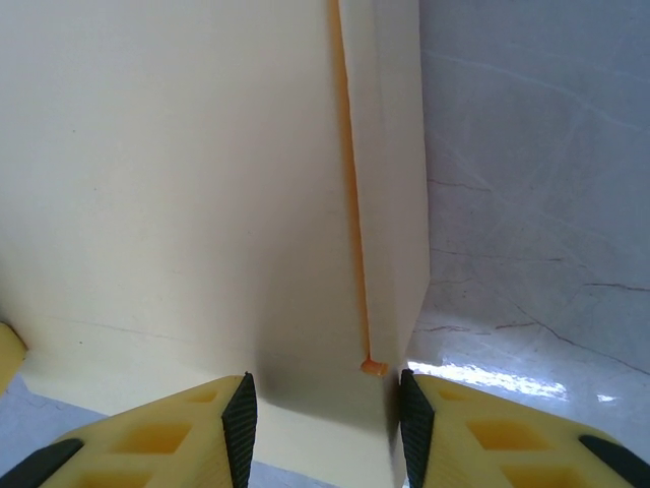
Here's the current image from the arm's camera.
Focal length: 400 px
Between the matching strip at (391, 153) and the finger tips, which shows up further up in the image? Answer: the matching strip at (391, 153)
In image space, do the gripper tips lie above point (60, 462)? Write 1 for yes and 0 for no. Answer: 1
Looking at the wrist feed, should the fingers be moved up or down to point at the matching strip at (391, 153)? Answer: up
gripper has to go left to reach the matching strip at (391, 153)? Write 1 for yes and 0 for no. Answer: 0
